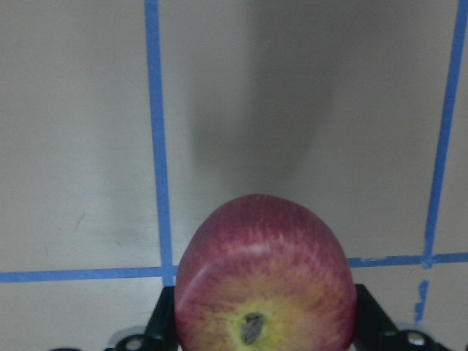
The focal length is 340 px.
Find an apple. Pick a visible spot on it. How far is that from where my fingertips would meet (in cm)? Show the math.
Where the fingertips would meet: at (262, 298), depth ≈ 16.0 cm
Apple: at (264, 279), depth ≈ 11.6 cm
Ahead = object depth − fingertip depth = 11.6 − 16.0 = -4.4 cm
Right of the fingertips ≈ -0.3 cm
Down from the fingertips ≈ -2.2 cm
Total distance = √(ahead² + right² + down²) = √((-4.4)² + (-0.3)² + (-2.2)²) = 4.9 cm
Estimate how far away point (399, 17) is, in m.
0.261
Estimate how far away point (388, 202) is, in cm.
29.9
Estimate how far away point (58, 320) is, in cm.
30.3
